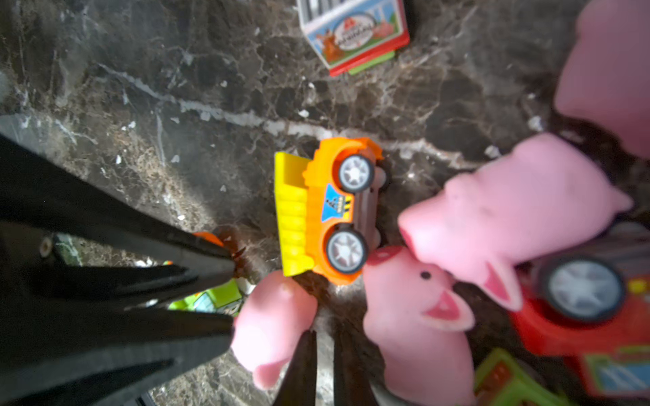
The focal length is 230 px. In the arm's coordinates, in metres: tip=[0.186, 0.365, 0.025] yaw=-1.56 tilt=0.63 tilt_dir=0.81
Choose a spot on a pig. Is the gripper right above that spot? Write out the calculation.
Pig: pixel (540, 200)
Spot straight below the gripper: (334, 324)
Error right in the picture ≈ 0.062 m
Error up in the picture ≈ 0.055 m
Picture right, in the arm's axes = (cos(yaw), sin(yaw)) = (cos(-1.56), sin(-1.56)) = (0.011, -1.000)
Picture up, in the arm's axes = (-sin(yaw), cos(yaw)) = (1.000, 0.011)
Move = error right × picture right + error up × picture up = 0.062 × (0.011, -1.000) + 0.055 × (1.000, 0.011) = (0.056, -0.061) m
New position = tip + move = (0.186, 0.365) + (0.056, -0.061) = (0.242, 0.304) m
Distance to move = √(0.056² + (-0.061)²) = 0.083 m
Lined up (within 0.02 m)? 0.083 ≥ 0.02, so no
